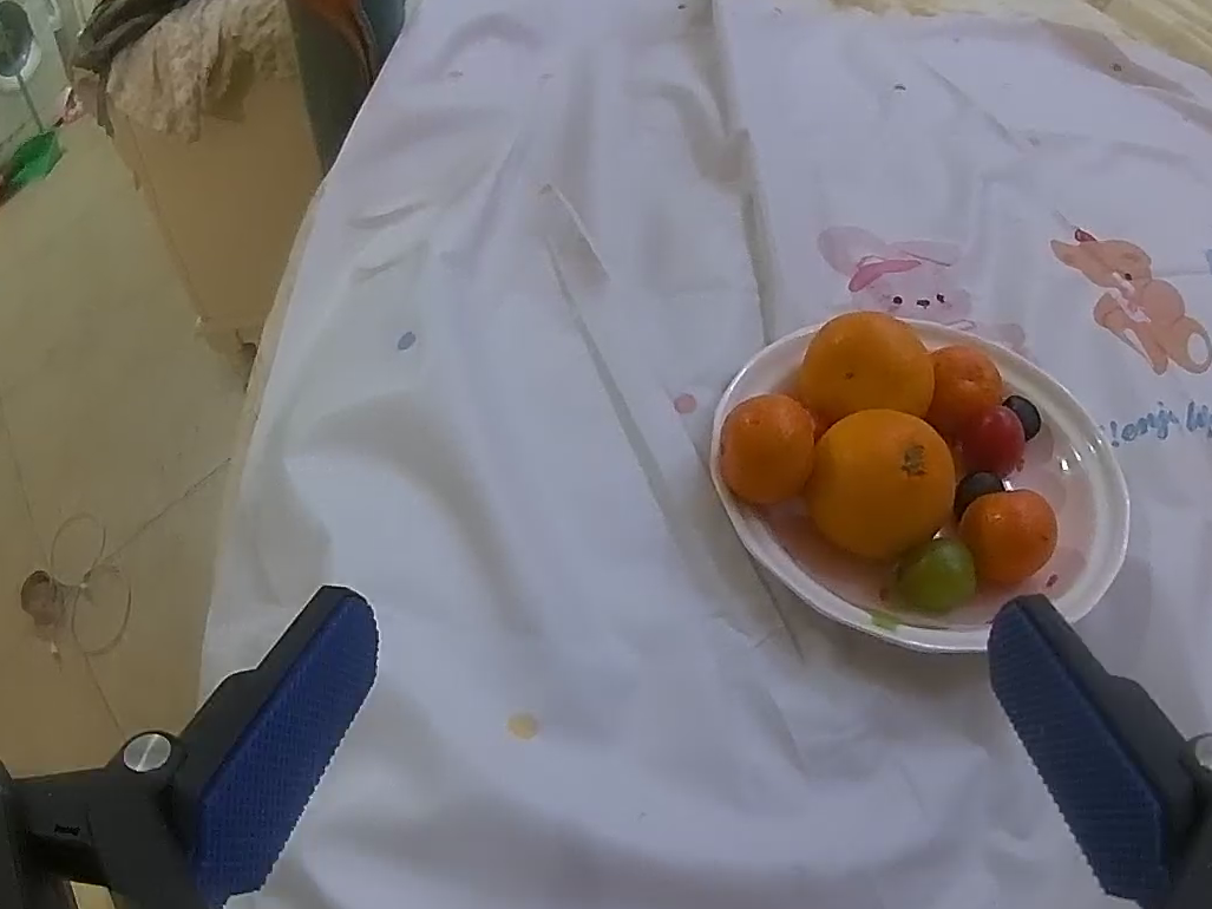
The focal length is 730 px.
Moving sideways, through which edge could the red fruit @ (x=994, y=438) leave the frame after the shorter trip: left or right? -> right
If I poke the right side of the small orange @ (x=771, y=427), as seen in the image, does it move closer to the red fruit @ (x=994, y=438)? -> no
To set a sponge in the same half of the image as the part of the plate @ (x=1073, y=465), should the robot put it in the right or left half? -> right
